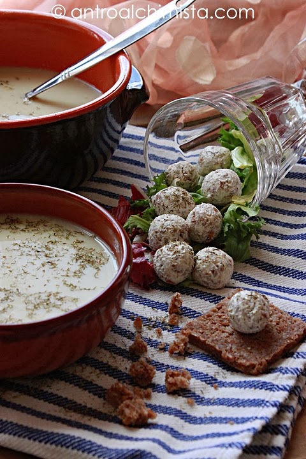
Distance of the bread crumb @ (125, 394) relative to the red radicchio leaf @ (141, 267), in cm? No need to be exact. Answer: roughly 11 centimeters
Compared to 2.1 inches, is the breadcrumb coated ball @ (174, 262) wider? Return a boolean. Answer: false
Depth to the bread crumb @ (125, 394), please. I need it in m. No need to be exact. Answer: roughly 0.60 meters
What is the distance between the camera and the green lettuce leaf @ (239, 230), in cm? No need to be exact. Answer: roughly 71 centimeters
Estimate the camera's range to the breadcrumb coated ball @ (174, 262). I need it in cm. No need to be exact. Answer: roughly 67 centimeters
